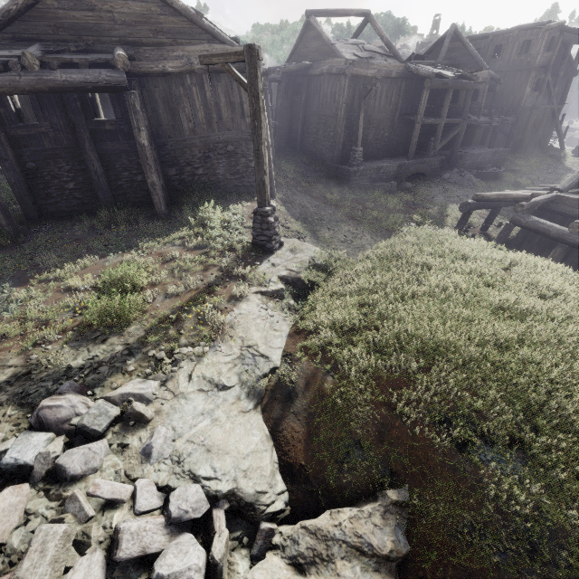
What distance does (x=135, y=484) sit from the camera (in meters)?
3.52

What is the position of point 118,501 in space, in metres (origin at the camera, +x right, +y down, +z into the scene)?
(-2.01, 2.50, 3.41)

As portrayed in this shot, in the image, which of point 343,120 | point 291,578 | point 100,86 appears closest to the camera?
point 291,578

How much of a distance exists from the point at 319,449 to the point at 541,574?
2604 mm

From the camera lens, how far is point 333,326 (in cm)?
547

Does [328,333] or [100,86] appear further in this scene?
[100,86]

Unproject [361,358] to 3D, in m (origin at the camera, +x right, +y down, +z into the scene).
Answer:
(1.22, 1.17, 4.89)

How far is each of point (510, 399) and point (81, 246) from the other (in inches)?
430

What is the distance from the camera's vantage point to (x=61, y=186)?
11.1m

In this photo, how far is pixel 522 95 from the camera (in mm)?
25703

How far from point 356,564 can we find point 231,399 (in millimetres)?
2585

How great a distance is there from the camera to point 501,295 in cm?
559

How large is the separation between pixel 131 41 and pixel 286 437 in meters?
13.4

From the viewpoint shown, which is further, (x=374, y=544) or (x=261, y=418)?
(x=261, y=418)

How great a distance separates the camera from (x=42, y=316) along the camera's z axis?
604 centimetres

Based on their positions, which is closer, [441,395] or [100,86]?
[441,395]

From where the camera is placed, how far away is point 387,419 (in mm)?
4164

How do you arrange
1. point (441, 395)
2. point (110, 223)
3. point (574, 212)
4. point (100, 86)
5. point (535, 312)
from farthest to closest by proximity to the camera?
point (574, 212)
point (110, 223)
point (100, 86)
point (535, 312)
point (441, 395)

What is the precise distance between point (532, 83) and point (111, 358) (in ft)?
122

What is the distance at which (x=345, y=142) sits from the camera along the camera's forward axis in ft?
67.9

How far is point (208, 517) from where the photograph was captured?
362 cm

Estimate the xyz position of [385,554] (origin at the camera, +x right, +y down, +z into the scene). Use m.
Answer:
(1.11, 3.04, 3.33)

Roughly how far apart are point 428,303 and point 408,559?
3762 mm
